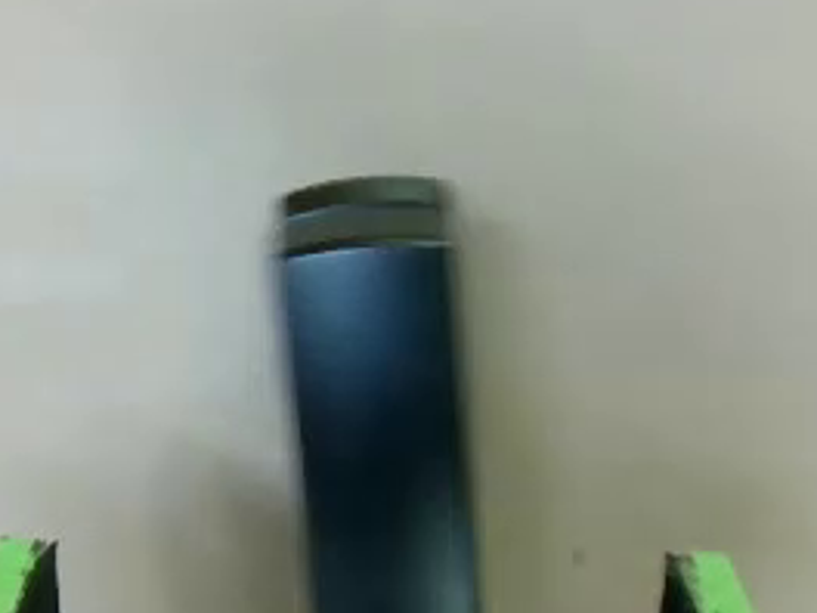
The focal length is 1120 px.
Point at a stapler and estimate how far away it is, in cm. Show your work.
Location: (388, 503)
Opposite edges: (303, 511), (472, 494)
Size in the image = sqrt((472 - 303)**2 + (511 - 494)**2) = 170 px
Actual size ~ 2.7 cm
Distance from the camera = focal length * actual size / size in the image = 1120 * 2.7 / 170 = 17.8 cm
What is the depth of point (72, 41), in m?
0.22
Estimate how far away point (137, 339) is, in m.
0.22
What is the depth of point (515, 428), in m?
0.22
